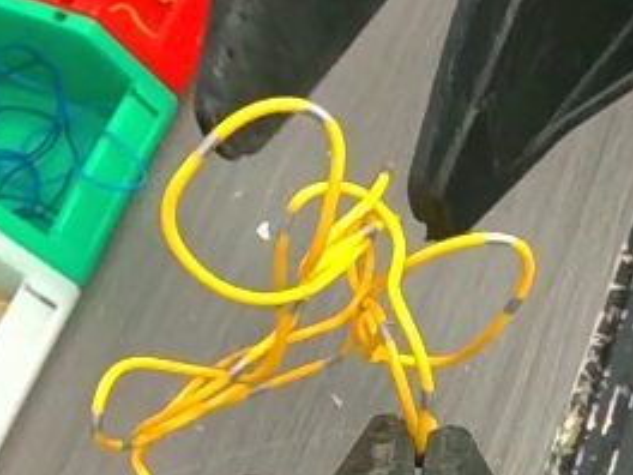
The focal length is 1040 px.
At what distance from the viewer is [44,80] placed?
1.965ft

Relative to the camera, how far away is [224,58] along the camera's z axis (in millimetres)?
158

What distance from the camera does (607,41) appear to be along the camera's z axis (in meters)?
0.162

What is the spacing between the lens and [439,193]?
0.457ft

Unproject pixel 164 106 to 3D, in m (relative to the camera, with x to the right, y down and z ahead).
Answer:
(-0.081, -0.070, 0.583)

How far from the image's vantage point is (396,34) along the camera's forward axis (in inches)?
25.36

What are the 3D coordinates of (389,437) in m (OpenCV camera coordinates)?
(0.009, 0.025, 0.129)

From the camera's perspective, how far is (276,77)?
166mm

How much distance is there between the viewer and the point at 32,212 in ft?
1.903

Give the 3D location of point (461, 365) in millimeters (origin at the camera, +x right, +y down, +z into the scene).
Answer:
(79, 69, 549)

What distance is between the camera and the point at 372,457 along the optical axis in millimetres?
121

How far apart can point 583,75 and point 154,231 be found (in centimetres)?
44.6

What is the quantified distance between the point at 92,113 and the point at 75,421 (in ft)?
0.572

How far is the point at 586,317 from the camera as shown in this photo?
0.560 metres

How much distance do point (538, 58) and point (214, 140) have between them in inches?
1.99

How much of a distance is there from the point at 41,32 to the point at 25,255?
122 millimetres

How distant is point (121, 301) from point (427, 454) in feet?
1.511

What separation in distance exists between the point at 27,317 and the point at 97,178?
8.0 cm
